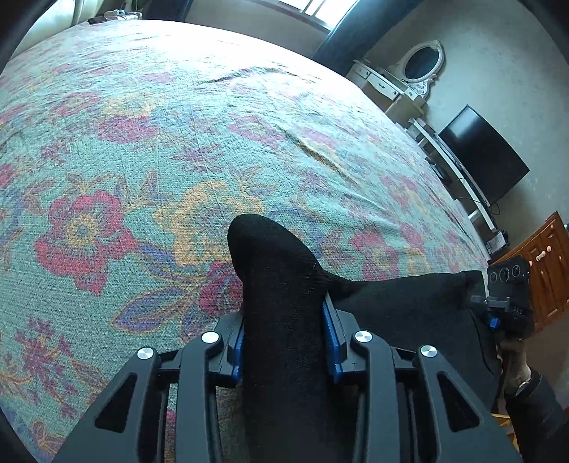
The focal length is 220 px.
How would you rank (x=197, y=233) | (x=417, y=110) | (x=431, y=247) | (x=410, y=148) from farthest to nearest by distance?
(x=417, y=110) → (x=410, y=148) → (x=431, y=247) → (x=197, y=233)

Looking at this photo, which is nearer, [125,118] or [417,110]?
[125,118]

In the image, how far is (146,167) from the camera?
140 millimetres

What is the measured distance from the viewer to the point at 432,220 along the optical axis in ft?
1.25

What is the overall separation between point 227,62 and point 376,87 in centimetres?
222.8

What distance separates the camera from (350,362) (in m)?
0.07

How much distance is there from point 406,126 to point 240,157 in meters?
2.33

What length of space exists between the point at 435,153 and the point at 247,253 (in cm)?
213.9

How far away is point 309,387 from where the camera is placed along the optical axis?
0.07 meters

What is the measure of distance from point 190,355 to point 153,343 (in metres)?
0.04

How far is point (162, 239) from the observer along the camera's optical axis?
0.387 ft

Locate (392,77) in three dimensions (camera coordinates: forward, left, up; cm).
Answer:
(194.8, -127.6, 184.8)

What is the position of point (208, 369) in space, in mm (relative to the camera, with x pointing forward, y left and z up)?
(60, 25, -45)

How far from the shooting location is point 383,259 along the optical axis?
21.2cm

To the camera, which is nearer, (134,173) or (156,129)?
(134,173)

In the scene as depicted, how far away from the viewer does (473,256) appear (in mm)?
461

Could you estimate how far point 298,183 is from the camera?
213mm

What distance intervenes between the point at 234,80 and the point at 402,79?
2.74 meters

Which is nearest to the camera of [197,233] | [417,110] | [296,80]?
[197,233]

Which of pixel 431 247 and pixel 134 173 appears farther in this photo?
pixel 431 247

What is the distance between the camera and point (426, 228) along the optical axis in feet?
1.09

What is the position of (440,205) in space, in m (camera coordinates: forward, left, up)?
(0.489, -0.419, 0.075)

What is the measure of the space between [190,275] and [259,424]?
8.5cm
